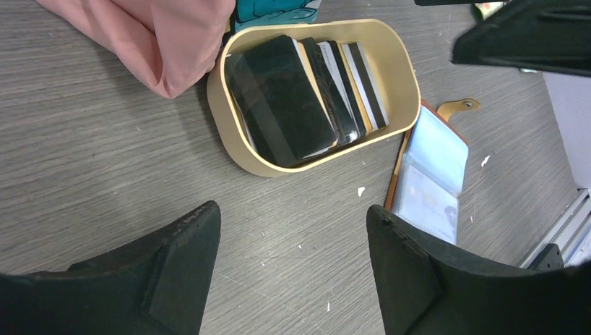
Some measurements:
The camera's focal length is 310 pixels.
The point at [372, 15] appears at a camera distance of 33.9 cm.
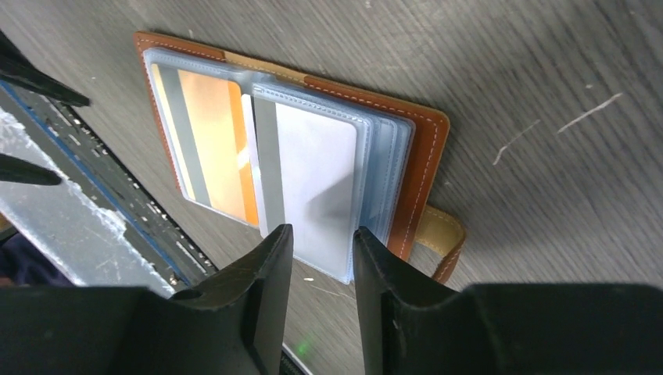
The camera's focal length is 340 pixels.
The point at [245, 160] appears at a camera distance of 16.5 cm.
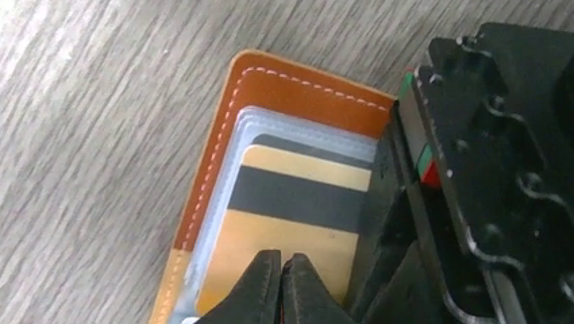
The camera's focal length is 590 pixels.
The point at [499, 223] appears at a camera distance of 9.4 cm.
